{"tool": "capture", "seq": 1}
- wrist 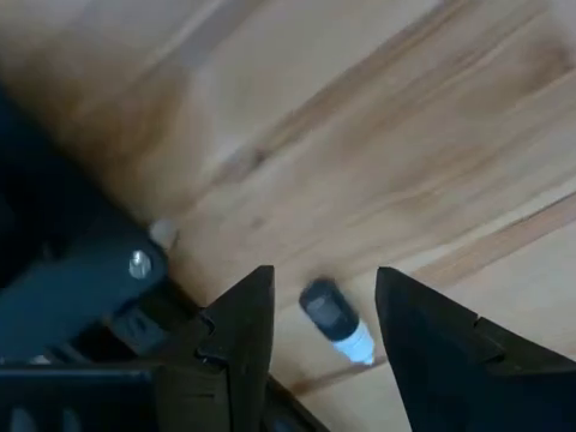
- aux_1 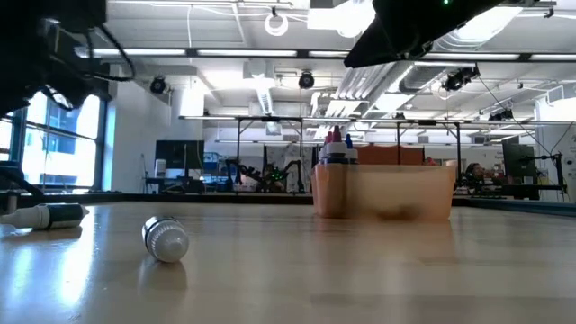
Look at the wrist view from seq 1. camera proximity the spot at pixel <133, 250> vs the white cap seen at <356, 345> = spot at pixel <133, 250>
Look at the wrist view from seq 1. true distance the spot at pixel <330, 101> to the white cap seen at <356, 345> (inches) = 5
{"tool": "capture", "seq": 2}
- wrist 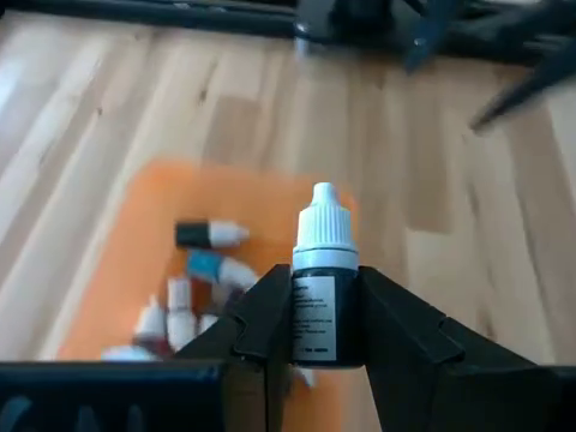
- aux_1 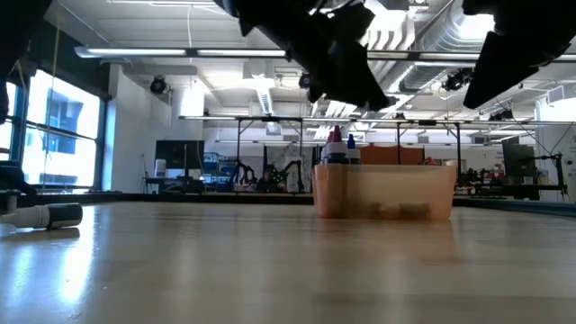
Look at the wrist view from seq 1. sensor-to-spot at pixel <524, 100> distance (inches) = 5
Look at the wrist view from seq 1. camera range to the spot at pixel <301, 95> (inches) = 5
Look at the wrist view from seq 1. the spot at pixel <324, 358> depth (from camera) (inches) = 8
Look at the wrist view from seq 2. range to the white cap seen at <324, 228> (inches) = 4
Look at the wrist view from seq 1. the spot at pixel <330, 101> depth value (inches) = 5
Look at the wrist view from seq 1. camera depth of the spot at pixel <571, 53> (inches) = 5
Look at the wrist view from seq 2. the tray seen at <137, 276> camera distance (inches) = 10
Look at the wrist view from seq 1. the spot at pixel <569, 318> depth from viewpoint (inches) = 7
